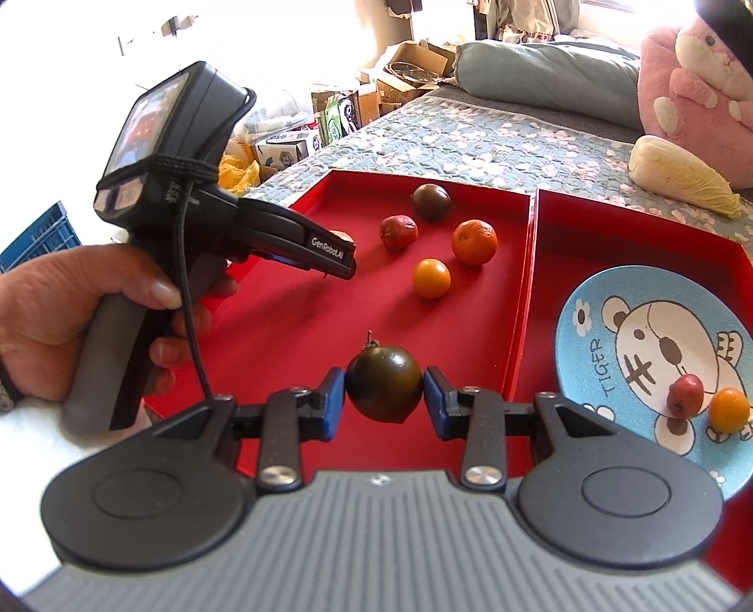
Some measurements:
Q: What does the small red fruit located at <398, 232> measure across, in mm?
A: Probably around 35 mm.
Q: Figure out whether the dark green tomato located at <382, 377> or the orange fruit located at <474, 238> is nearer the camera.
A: I'd say the dark green tomato.
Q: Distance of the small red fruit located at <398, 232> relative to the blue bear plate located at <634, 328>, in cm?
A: Approximately 22.0 cm.
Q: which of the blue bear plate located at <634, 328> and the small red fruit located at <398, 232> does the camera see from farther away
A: The farther one is the small red fruit.
